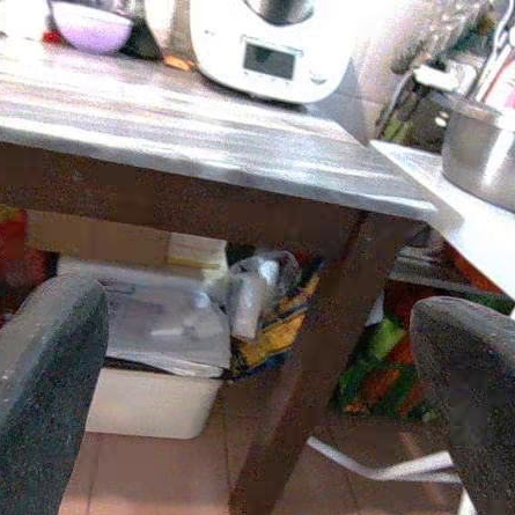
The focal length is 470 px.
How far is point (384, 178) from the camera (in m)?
0.561
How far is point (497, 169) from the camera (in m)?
0.589
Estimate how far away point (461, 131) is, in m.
0.629
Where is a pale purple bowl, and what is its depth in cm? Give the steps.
Pixel: (97, 31)
Edges: (55, 20), (128, 39)
Span in pixels = √((128 - 55)² + (39 - 20)²) = 75 px
Actual span ≈ 12.4 cm
Depth = focal length · actual span / span in pixels = 470 · 12.4 / 75 = 77.7 cm
